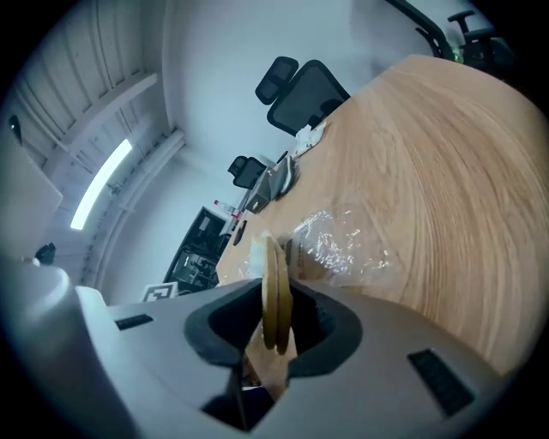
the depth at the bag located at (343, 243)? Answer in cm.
It's about 14.7 cm away.
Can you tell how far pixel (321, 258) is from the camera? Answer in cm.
It's 16.6 cm away.
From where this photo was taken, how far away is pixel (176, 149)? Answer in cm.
Its depth is about 204.4 cm.
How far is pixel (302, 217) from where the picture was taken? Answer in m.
I'd say 0.260 m.
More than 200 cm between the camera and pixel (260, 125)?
No.
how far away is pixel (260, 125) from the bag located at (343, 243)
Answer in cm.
Looks like 176.0 cm.
